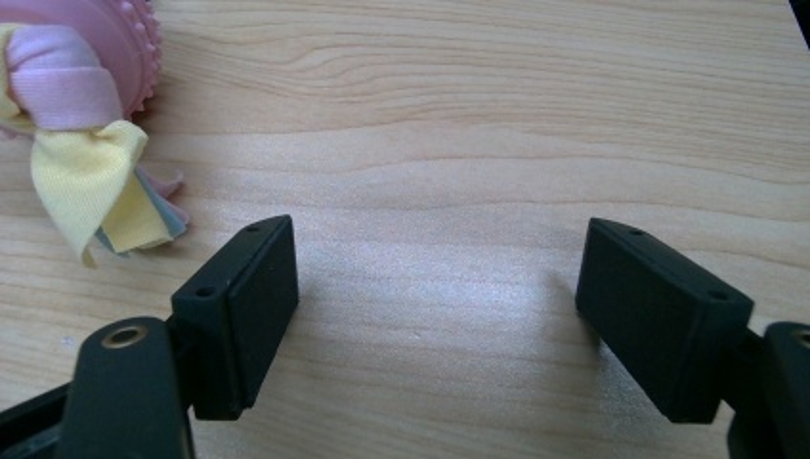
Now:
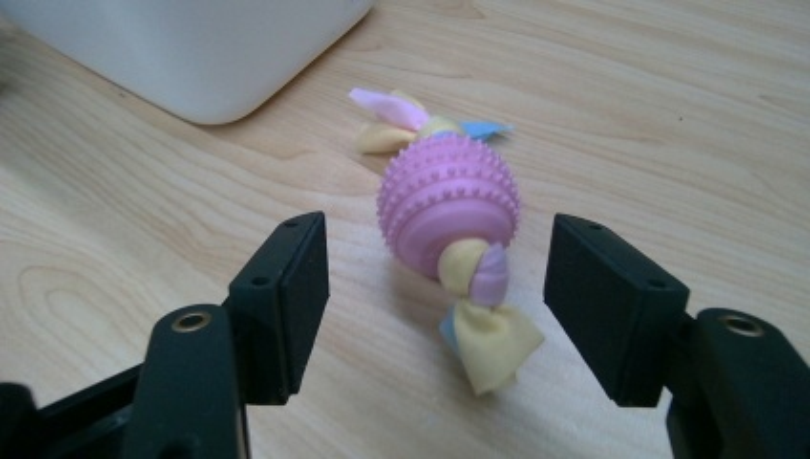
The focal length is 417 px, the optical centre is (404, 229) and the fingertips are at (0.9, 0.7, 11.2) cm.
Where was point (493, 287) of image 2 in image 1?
[59, 90]
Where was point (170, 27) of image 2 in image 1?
out of view
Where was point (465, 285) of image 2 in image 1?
[12, 101]
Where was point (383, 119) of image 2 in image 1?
out of view
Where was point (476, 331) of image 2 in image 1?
[73, 173]
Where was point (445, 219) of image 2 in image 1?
out of view
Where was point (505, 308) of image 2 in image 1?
[116, 132]
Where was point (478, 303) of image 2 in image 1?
[54, 127]
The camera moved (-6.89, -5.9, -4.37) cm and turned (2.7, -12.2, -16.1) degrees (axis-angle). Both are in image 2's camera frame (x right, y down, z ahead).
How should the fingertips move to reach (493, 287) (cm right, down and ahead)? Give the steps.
In image 1: (59, 90)
Lens distortion: small
Without the rotation = (59, 90) rotated by (-2.7, 12.2, 16.1) degrees = (231, 61)
Shift in x = 231 − 493 = -262 px
Pixels from centre = 231 − 404 = -173 px
Depth = (focal length × move right − pixels from centre × move ahead) / shift = (417 × (-6.89) − (-173) × (-4.37)) / (-262) = (-2873.13 − 756.01) / (-262) = -3629.14 / (-262) = 13.9 cm
Right of the camera = (x − centre x) × depth / focal length = (493 − 404) × 13.9 / 417 = 3.0 cm
Down from the camera = (y − centre y) × depth / focal length = (287 − 229) × 13.9 / 417 = 1.9 cm
From the fingertips = (right, down, depth) − fingertips = (3.0, 1.9, 13.9) − (0.9, 0.7, 11.2) = (2.1, 1.2, 2.7) cm
Would closing now pinch that exact spot? no
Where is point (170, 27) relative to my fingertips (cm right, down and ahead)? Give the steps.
In image 1: out of view, so can't triangulate
Depth by eye ≈ 18.1 cm
Right of the camera = (x − centre x) × depth / focal length = (170 − 404) × 18.1 / 417 = -10.2 cm
Down from the camera = (y − centre y) × depth / focal length = (27 − 229) × 18.1 / 417 = -8.8 cm
From the fingertips = (right, down, depth) − fingertips = (-10.2, -8.8, 18.1) − (0.9, 0.7, 11.2) = (-11.1, -9.5, 6.9) cm
Would closing now pinch that exact spot? no
